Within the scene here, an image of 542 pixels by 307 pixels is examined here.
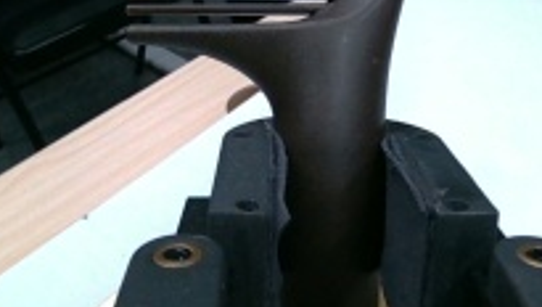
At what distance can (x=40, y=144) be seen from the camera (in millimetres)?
1111

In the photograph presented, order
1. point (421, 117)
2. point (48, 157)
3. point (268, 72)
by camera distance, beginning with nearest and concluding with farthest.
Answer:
point (268, 72) → point (421, 117) → point (48, 157)

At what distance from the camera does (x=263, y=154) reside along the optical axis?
94 mm

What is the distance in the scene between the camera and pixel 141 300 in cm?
6.6

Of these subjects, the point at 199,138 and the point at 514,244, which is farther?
the point at 199,138

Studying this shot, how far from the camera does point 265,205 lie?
0.08m

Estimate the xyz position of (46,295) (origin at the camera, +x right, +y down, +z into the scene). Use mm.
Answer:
(-102, 64, 261)

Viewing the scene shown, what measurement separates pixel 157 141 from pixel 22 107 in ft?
2.62

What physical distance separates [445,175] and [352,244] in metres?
0.02

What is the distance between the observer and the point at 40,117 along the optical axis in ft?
4.93

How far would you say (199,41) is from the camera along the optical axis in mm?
99

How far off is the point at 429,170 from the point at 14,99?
1.09 m

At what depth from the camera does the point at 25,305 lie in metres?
0.26

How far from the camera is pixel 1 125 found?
150.2cm

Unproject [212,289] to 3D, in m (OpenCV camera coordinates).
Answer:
(-0.007, 0.016, 0.067)

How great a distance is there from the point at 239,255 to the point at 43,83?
5.544ft

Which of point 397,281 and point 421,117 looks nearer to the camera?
point 397,281
